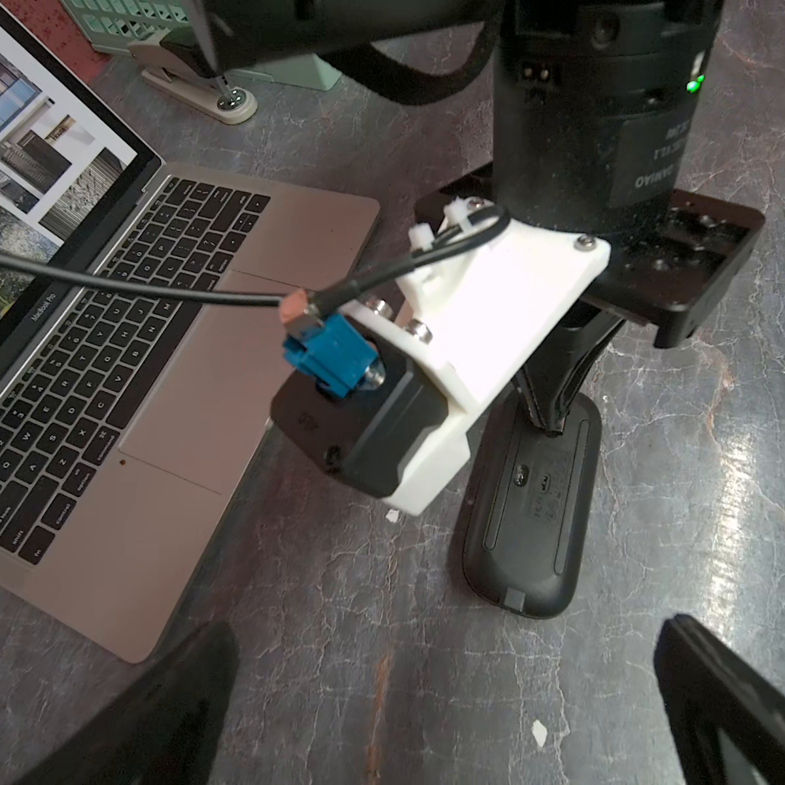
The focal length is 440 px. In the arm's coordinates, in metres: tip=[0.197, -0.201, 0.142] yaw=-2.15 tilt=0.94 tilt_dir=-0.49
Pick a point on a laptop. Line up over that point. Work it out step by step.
Laptop: pixel (93, 421)
Spot straight below the gripper: (484, 631)
Error right in the picture ~ -0.248 m
Error up in the picture ~ 0.115 m
Picture right, in the arm's axes = (cos(yaw), sin(yaw)) = (cos(-2.15), sin(-2.15)) = (-0.547, -0.837)
Picture up, in the arm's axes = (-sin(yaw), cos(yaw)) = (0.837, -0.547)
Move = error right * picture right + error up * picture up = -0.248 * (-0.547, -0.837) + 0.115 * (0.837, -0.547) = (0.232, 0.145) m
New position = tip + move = (0.197, -0.201) + (0.232, 0.145) = (0.429, -0.056) m
Length of the move = sqrt(0.232**2 + 0.145**2) = 0.274 m
Lined up already (within 0.02 m)? 0.274 >= 0.02, so no
